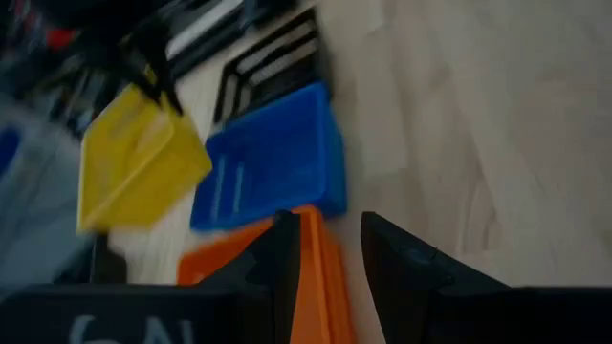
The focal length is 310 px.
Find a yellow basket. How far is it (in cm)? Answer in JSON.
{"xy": [139, 138], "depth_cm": 32.5}
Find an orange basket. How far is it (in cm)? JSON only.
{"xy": [323, 262], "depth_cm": 20.6}
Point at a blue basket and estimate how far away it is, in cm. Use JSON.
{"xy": [277, 149], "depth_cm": 34.9}
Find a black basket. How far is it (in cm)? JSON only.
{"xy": [283, 63], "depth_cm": 42.6}
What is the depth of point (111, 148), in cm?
32.1
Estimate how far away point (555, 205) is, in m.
0.20
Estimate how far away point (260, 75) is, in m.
0.44
